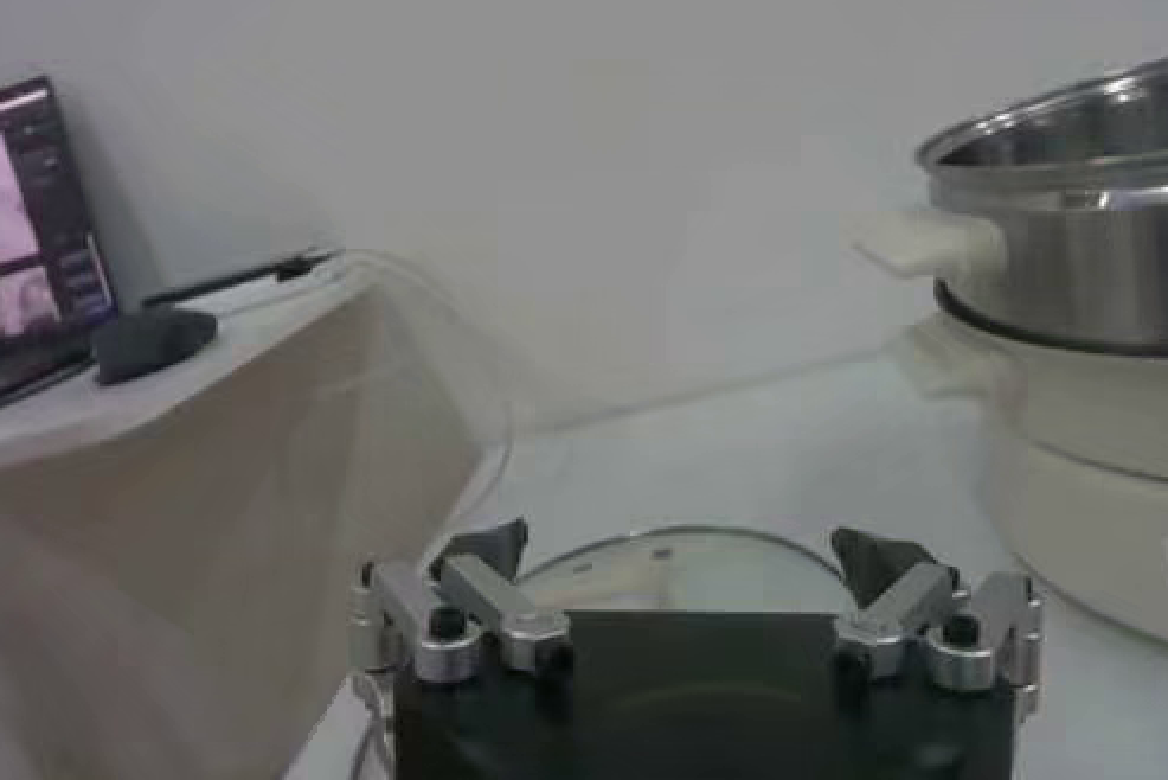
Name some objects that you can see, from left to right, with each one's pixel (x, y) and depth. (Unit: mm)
- black computer mouse: [129, 347], 533 mm
- glass lid: [674, 567], 509 mm

